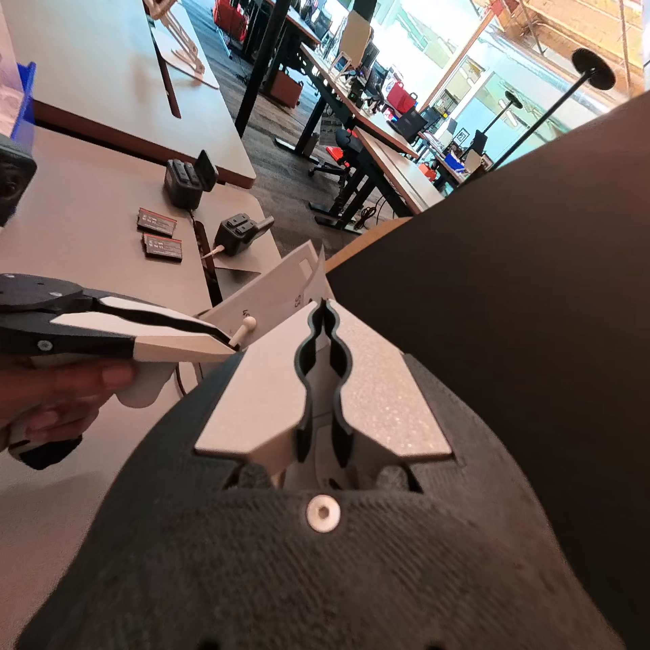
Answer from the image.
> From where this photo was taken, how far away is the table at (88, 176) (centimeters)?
roughly 45.2 cm
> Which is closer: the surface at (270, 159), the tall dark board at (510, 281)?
the tall dark board at (510, 281)
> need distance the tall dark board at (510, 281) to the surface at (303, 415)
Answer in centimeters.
roughly 15.1 cm
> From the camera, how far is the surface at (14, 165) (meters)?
roughly 0.146 m
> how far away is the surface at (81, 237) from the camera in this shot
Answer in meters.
roughly 0.388 m
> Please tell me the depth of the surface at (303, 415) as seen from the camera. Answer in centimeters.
roughly 7.3 cm
